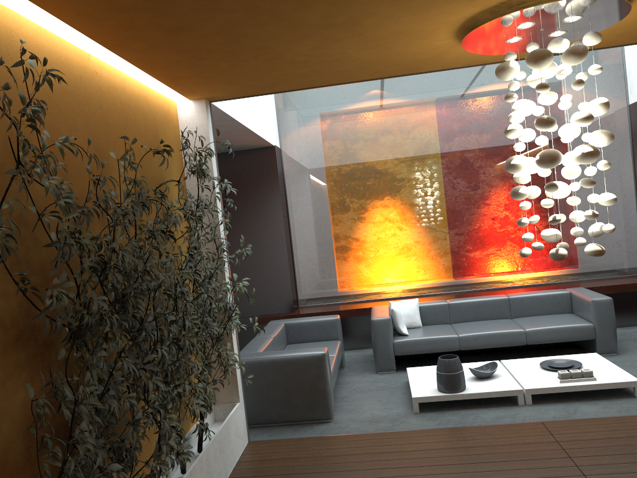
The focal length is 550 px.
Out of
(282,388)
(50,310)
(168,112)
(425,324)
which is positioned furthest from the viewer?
(425,324)

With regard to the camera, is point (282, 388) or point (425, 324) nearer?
point (282, 388)

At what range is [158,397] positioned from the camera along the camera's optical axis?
2664 millimetres

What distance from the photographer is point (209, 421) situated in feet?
15.0

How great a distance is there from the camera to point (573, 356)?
19.2 feet

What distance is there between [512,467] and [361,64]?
122 inches

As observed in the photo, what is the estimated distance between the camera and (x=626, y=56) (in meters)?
7.69

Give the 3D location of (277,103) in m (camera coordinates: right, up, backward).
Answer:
(-0.62, 2.04, -8.27)

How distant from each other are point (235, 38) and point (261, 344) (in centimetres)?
335

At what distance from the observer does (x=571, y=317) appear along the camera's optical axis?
21.7 ft

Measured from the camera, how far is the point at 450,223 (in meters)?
8.08

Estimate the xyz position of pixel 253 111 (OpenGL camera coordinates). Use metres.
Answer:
(-0.78, 1.52, -6.61)

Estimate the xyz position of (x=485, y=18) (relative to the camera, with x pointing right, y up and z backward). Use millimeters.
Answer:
(1031, 1361, -3405)

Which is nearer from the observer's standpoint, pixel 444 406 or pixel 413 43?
pixel 413 43

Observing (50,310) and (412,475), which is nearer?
(50,310)

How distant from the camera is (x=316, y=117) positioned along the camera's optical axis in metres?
8.22

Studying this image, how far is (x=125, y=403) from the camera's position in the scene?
2368mm

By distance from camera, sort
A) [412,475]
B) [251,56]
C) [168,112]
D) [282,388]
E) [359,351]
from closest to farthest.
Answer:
[251,56] → [412,475] → [168,112] → [282,388] → [359,351]

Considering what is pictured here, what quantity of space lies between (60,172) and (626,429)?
172 inches

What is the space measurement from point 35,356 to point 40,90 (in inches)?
50.6

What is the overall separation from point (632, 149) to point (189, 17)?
278 inches

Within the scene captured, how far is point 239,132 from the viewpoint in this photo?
6421 millimetres

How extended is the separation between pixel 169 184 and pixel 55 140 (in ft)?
5.00
